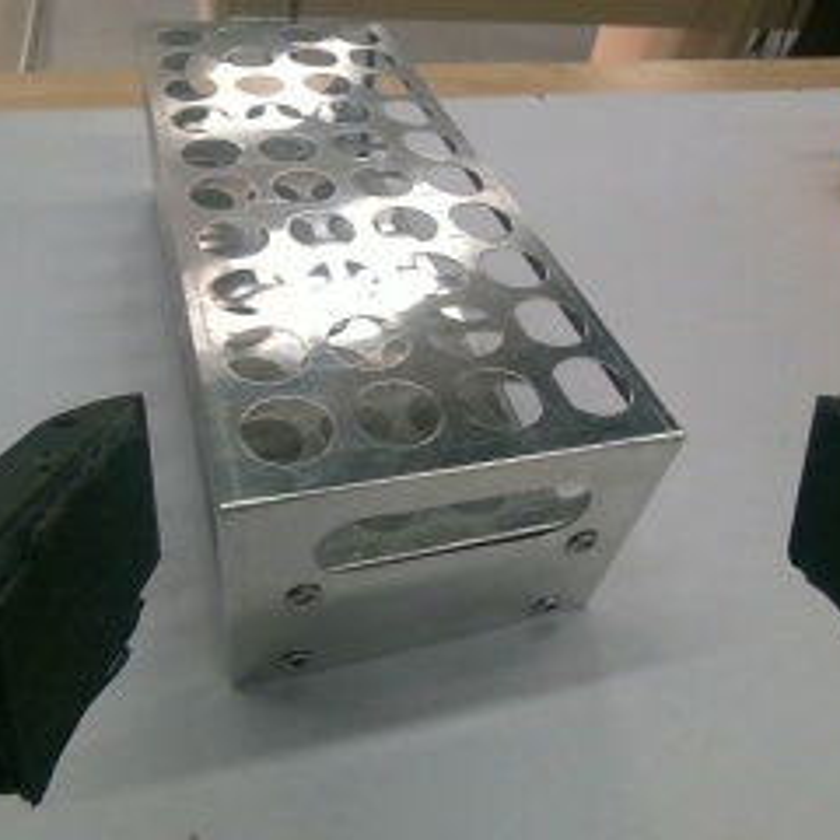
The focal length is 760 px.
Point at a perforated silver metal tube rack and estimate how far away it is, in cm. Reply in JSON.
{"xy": [439, 432], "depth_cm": 15.8}
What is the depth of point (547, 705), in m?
0.20
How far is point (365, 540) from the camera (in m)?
0.17
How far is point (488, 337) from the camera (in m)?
0.18
